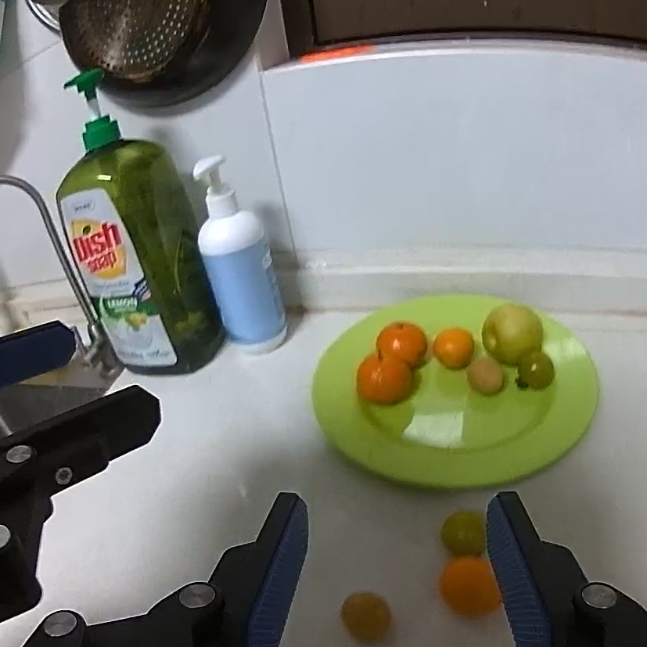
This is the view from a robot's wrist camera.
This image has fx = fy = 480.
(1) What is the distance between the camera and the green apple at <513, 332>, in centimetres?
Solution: It's roughly 36.5 centimetres from the lens.
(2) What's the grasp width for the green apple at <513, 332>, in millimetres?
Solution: Somewhere near 50 millimetres.
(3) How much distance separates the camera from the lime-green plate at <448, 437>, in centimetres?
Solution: The lime-green plate at <448, 437> sits about 34.1 centimetres away.
